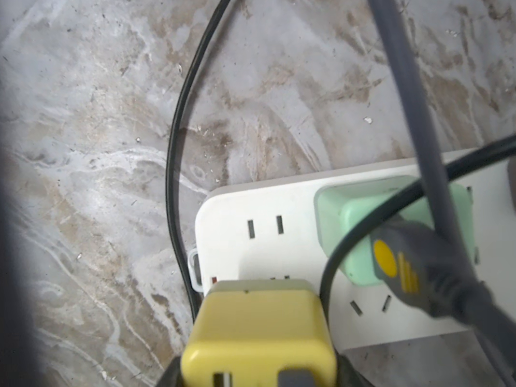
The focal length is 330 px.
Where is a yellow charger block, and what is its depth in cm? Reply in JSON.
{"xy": [258, 333], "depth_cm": 8.2}
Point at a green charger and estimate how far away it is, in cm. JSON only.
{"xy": [345, 203], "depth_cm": 10.5}
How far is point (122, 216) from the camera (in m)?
0.169
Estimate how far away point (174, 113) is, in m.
0.165
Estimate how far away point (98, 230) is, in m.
0.170
